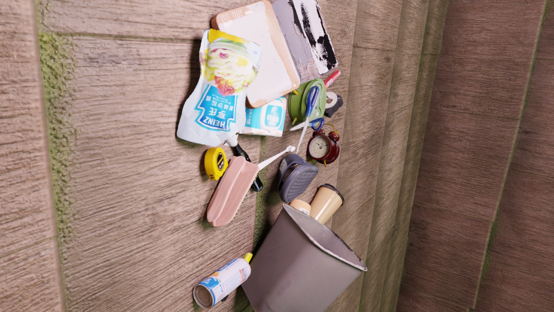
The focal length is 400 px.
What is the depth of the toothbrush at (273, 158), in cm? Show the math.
Edge pixels: (258, 167), (295, 146)
True size across the view: about 10.3 cm
Size in pixels = sqrt((295 - 258)^2 + (167 - 146)^2) = 43 px
Distance from the camera = focal length * true size / size in pixels = 400 * 10.3 / 43 = 95.8 cm
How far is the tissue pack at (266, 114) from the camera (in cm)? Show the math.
Edge pixels: (239, 133), (285, 97)
True size across the view: about 12.2 cm
Size in pixels = sqrt((285 - 239)^2 + (133 - 97)^2) = 58 px
Distance from the camera = focal length * true size / size in pixels = 400 * 12.2 / 58 = 84.1 cm
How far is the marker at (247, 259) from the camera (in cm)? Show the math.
Edge pixels: (251, 252), (221, 300)
True size across the view: about 13.2 cm
Size in pixels = sqrt((251 - 221)^2 + (300 - 252)^2) = 57 px
Distance from the camera = focal length * true size / size in pixels = 400 * 13.2 / 57 = 92.6 cm
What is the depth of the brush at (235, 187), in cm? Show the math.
Edge pixels: (247, 161), (212, 225)
True size across the view: about 14.5 cm
Size in pixels = sqrt((247 - 212)^2 + (225 - 161)^2) = 73 px
Distance from the camera = focal length * true size / size in pixels = 400 * 14.5 / 73 = 79.5 cm
